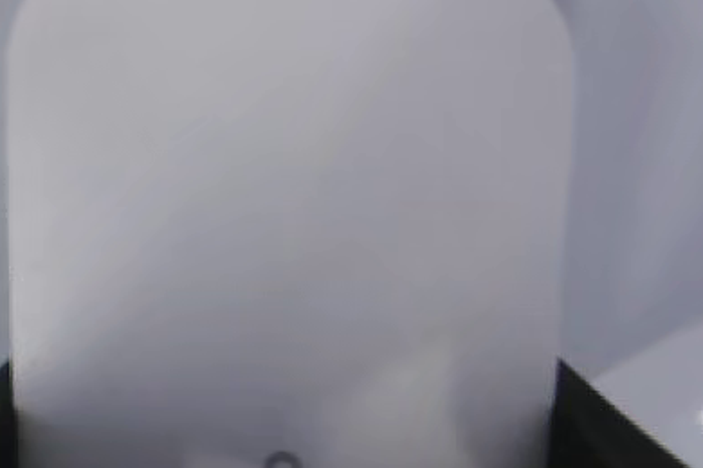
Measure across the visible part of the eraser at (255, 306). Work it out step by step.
True size ~ 6.5 cm
Endpoints: (9, 306), (559, 306)
Size in the image = 559 - 9 = 550 px
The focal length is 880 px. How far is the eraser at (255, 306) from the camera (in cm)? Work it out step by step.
Depth = focal length * true size / size in the image = 880 * 6.5 / 550 = 10.4 cm
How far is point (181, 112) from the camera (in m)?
0.101
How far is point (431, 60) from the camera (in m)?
0.100
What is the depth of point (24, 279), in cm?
10.4
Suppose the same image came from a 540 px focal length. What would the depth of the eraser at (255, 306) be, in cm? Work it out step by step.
Depth = focal length * true size / size in the image = 540 * 6.5 / 550 = 6.4 cm
